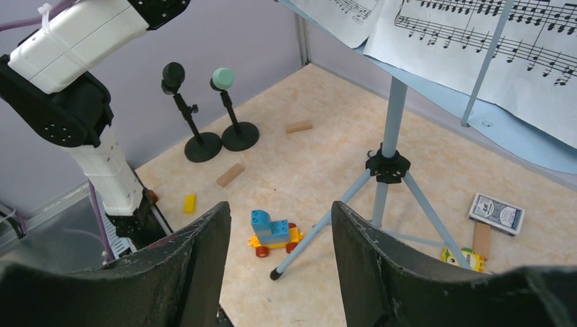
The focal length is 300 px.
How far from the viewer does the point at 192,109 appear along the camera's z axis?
2.503 ft

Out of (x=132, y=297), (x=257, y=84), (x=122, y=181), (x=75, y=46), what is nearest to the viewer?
(x=132, y=297)

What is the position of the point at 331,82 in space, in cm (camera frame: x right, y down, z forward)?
(14.3, -28.2, 99.5)

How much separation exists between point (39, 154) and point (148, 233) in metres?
0.365

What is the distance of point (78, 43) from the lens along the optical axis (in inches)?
12.40

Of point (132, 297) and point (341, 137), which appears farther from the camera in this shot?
point (341, 137)

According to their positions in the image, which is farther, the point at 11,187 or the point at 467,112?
the point at 11,187

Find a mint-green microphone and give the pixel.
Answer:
[222,78]

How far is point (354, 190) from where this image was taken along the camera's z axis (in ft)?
1.505

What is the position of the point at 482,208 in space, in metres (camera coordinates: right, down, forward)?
(0.405, 0.089, 0.608)

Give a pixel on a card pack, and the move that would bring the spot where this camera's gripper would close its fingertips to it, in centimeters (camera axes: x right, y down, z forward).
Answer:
(496,213), offset (42.9, 7.8, 44.7)

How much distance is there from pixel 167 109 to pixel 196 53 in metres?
0.187

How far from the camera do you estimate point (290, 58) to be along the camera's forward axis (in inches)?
43.23

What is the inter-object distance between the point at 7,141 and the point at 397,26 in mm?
851

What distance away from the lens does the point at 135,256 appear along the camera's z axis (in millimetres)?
81

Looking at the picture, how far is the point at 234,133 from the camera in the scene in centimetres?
87.0

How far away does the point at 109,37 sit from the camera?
1.017 feet

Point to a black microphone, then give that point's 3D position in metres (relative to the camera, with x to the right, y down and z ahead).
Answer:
[173,75], at (-0.233, -0.182, 0.591)

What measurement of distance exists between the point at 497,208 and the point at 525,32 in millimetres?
566

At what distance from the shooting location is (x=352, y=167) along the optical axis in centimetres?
74.9
